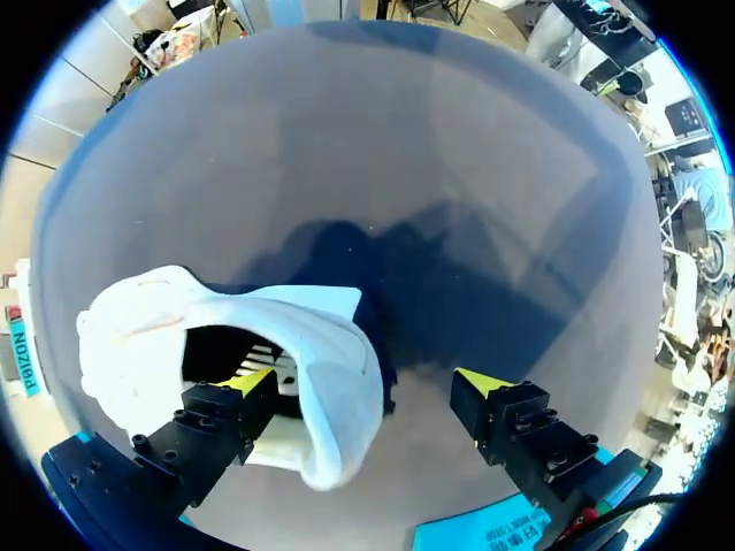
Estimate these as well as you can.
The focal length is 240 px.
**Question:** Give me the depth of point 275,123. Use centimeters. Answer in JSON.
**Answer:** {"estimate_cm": 16.8}

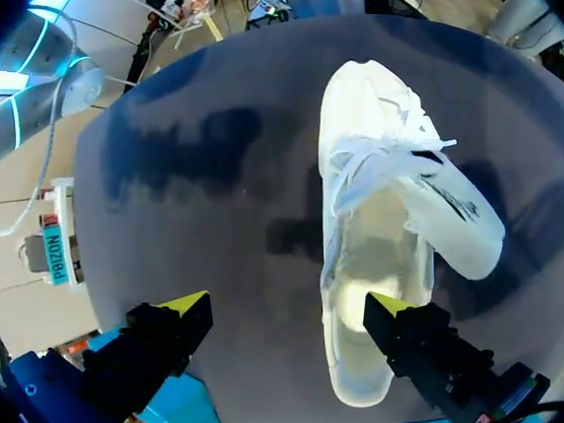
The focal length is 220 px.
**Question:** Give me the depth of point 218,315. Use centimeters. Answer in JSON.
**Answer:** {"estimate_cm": 28.5}

